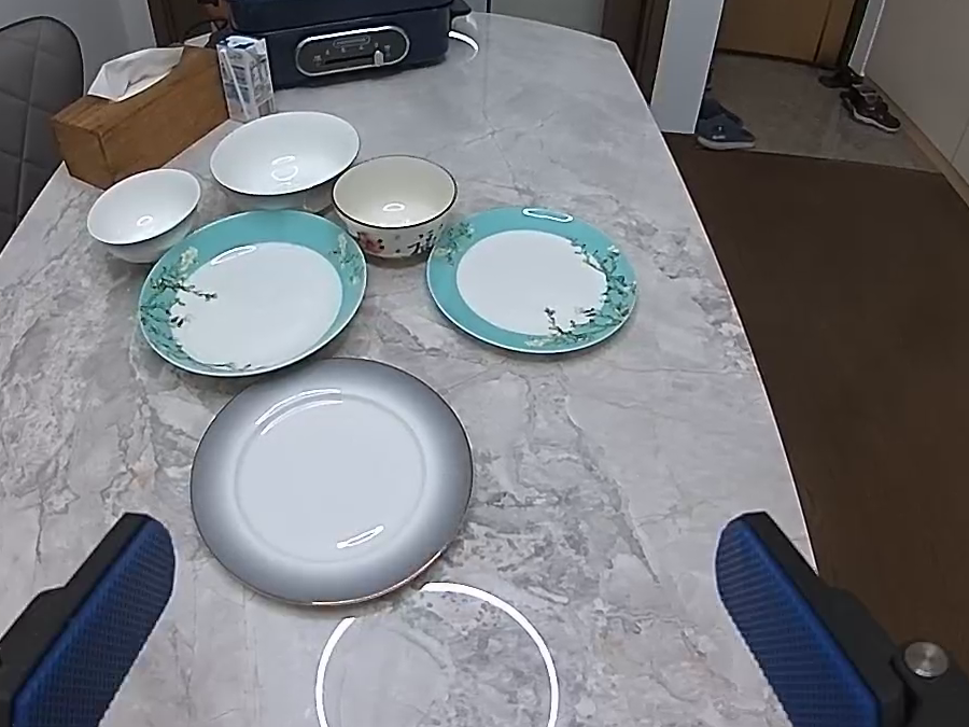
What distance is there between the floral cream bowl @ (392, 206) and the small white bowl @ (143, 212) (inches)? 10.4 inches
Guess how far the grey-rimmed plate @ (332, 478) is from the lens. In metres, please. 0.457 metres
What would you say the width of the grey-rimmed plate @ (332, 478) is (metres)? 0.205 metres
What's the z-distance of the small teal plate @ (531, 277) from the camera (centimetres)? 61.0 centimetres
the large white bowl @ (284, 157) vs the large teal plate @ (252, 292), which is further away the large white bowl
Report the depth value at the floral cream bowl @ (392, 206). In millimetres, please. 603 millimetres
